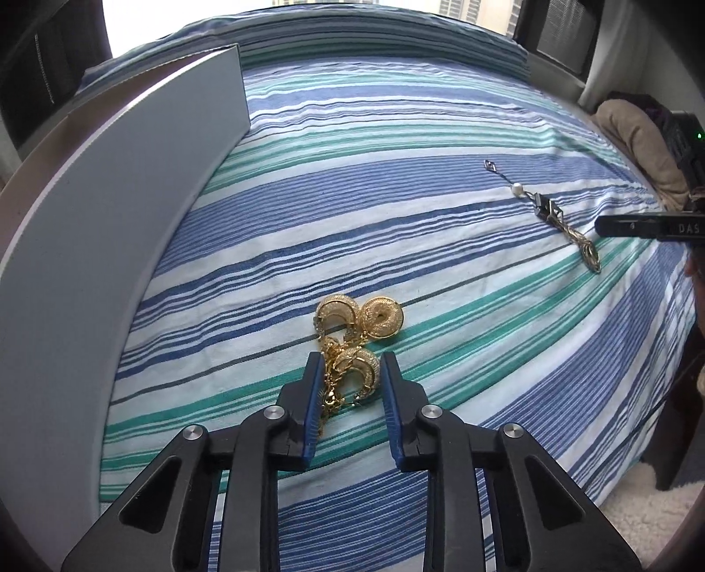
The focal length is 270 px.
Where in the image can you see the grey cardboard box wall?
(110, 247)

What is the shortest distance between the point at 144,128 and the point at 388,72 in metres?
0.423

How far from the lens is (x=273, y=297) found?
0.146 meters

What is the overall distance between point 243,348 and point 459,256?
0.142 m

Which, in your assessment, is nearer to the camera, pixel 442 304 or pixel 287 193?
pixel 442 304

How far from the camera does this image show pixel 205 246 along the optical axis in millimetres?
160

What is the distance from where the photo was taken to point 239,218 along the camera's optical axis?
173 millimetres

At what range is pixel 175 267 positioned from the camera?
151 millimetres

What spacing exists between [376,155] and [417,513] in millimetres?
256

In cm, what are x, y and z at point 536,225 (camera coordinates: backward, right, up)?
(-19.0, 16.1, 5.7)

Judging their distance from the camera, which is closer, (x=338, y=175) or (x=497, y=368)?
(x=497, y=368)

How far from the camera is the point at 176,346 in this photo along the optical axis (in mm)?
128

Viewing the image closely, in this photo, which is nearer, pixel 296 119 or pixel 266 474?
pixel 266 474

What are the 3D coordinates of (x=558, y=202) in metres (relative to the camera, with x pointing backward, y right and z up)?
(-0.214, 0.219, 0.095)

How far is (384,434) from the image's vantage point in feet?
0.379

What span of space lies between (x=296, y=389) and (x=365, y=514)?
7.3cm

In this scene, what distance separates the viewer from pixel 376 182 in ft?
0.645

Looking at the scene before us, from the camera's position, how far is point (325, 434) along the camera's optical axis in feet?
0.374
